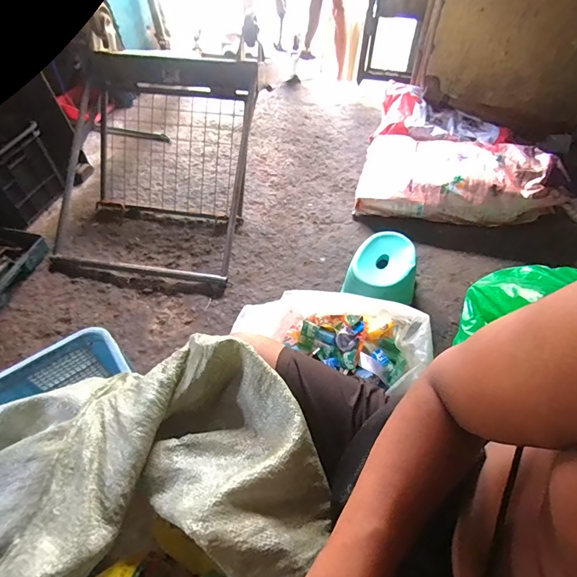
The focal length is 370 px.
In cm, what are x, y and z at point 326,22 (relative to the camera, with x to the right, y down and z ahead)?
(23.6, -164.5, 228.6)

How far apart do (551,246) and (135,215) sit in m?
1.669

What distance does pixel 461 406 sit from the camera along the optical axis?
30.0 centimetres

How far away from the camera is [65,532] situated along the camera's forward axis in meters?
0.395

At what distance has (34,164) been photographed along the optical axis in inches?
57.26

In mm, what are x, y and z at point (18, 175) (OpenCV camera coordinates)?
(-1032, -432, 1409)

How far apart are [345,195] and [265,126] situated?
701 mm

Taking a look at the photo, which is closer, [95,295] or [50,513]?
[50,513]

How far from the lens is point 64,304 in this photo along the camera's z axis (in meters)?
1.317

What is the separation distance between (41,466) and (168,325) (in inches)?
32.25

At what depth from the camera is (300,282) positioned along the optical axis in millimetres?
1354

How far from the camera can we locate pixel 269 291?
4.405ft

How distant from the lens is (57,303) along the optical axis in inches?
51.80

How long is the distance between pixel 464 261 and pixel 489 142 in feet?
2.038

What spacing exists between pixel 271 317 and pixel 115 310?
641 millimetres

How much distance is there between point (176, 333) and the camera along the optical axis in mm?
1248

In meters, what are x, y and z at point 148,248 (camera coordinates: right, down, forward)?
(-0.563, -0.159, 1.480)

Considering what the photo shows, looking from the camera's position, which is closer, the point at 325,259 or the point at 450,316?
the point at 450,316

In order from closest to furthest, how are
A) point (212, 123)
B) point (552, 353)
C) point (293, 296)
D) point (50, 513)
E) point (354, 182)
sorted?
point (552, 353)
point (50, 513)
point (293, 296)
point (212, 123)
point (354, 182)

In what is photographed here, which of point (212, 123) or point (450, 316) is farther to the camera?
point (212, 123)

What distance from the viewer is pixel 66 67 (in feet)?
6.527

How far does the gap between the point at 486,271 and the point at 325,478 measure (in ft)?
3.633

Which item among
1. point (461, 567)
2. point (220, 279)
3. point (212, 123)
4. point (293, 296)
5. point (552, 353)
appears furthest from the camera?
point (212, 123)
